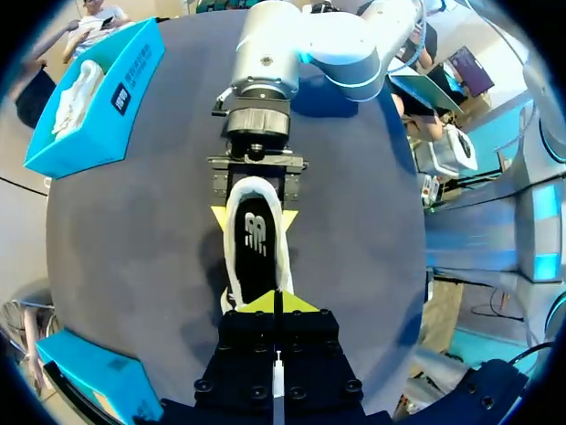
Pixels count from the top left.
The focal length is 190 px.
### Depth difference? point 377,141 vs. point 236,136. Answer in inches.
About 8 inches.

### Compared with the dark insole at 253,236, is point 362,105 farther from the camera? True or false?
True.

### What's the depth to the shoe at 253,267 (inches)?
About 10 inches.

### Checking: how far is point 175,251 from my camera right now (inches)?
About 11 inches.

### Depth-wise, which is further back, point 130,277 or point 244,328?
Point 130,277.

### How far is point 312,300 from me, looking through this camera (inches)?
About 12 inches.

